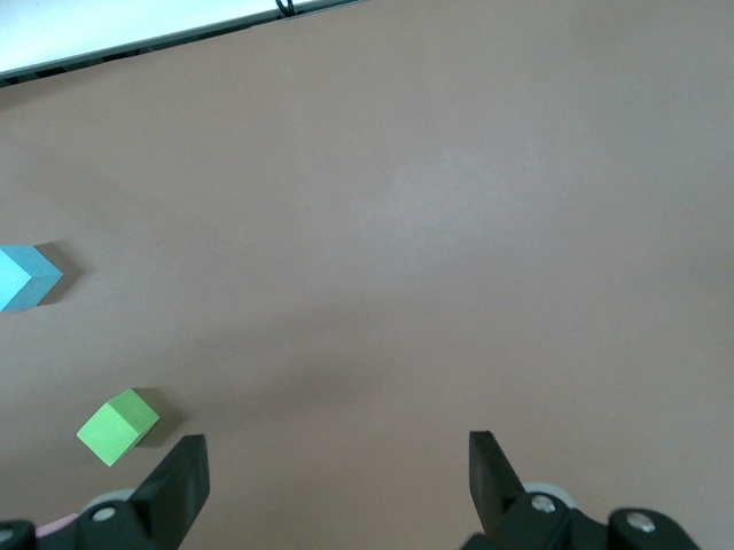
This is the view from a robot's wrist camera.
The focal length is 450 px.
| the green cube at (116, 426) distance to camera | 564 millimetres |
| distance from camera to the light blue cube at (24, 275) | 553 millimetres |
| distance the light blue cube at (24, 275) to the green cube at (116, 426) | 223 millimetres |
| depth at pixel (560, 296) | 606 millimetres |
